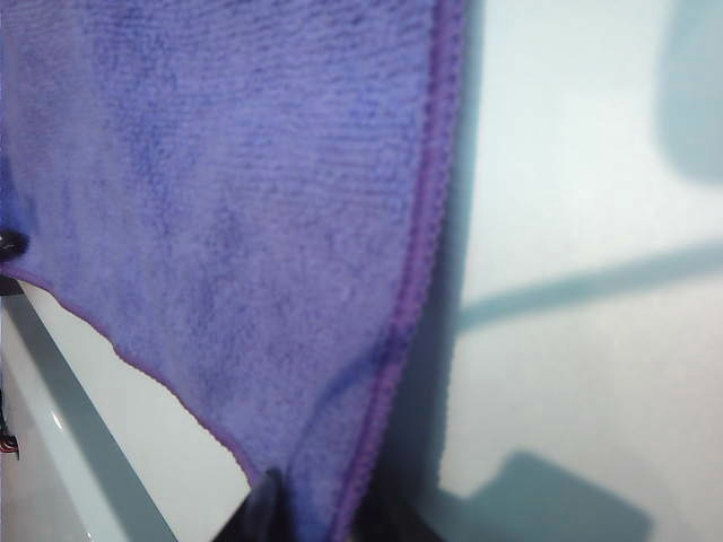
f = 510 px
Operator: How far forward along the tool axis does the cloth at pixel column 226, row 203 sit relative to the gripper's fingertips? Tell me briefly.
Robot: The cloth at pixel column 226, row 203: 4.6 centimetres.
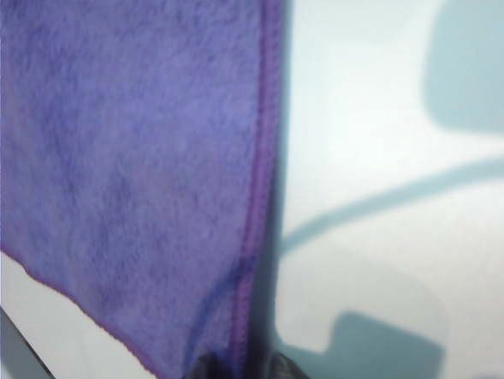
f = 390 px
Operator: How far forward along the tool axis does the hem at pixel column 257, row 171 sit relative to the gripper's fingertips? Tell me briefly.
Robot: The hem at pixel column 257, row 171: 2.3 centimetres.
